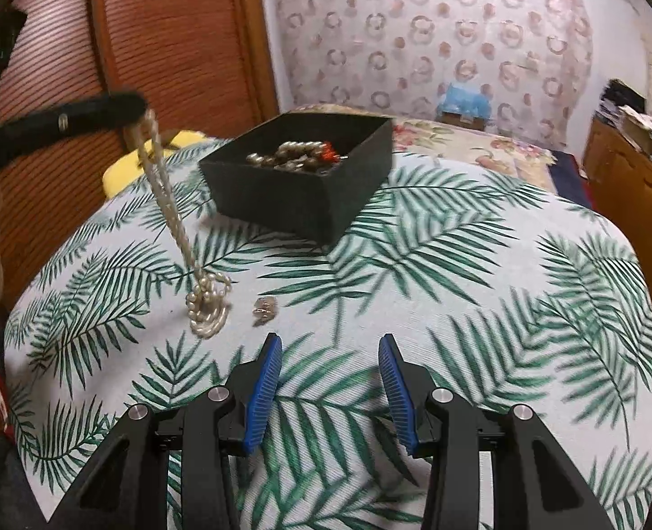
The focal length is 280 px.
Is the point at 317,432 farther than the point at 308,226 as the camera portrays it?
No

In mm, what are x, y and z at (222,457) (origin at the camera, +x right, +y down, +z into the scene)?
(-27, 48, 54)

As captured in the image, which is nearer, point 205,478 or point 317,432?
point 205,478

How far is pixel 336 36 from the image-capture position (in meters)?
1.537

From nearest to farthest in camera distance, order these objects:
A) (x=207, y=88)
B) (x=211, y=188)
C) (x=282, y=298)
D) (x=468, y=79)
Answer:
(x=282, y=298) → (x=211, y=188) → (x=207, y=88) → (x=468, y=79)

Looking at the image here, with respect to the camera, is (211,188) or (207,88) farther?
(207,88)

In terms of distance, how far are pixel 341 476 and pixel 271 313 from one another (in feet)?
0.318

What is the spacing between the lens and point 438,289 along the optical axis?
0.159 m

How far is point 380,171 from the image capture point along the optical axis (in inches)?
8.95

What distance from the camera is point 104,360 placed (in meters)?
0.145

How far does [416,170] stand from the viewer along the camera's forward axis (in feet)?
0.841

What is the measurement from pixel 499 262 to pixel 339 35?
7.091ft

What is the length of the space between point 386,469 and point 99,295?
26.2cm

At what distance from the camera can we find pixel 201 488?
41 mm

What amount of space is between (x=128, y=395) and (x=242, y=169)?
17.1 cm

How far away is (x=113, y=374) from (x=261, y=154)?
24.2cm

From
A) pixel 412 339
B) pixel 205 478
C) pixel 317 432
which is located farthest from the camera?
pixel 412 339

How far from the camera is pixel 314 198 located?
169mm

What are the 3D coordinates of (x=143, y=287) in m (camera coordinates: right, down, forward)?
(-0.150, 0.017, 0.192)

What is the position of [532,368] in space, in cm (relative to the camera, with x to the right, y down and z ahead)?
(11.3, 5.6, 11.3)

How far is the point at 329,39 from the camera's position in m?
1.565

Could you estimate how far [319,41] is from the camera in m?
1.609

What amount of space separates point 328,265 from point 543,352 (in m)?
0.148
